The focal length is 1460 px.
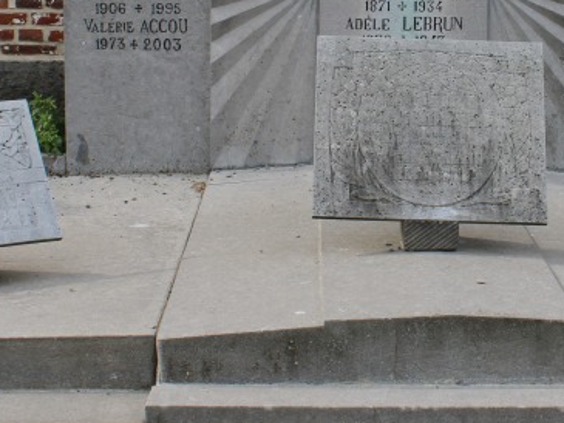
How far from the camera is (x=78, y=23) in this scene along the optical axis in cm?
705

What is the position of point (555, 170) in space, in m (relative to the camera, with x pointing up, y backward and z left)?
(0.20, -7.13, -1.34)

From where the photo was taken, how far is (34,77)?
7865 millimetres

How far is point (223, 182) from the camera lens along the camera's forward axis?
6817 mm

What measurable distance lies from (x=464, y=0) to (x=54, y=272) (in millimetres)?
2629

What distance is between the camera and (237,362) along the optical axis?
15.0ft

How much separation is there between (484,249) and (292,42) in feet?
6.90

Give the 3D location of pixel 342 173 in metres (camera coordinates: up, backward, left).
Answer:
(0.13, -5.16, -0.21)

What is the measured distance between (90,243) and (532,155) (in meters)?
1.81

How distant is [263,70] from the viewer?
7.11m

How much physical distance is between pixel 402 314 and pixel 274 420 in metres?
0.52

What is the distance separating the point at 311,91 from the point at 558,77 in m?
1.21

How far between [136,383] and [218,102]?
2.58 m

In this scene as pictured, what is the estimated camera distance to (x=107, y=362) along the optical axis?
472 cm

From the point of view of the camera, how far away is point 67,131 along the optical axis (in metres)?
7.17

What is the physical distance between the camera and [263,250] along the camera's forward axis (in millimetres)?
5507

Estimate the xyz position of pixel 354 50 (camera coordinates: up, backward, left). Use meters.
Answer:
(0.58, -5.26, -0.26)

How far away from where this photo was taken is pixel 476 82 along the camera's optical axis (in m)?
5.21
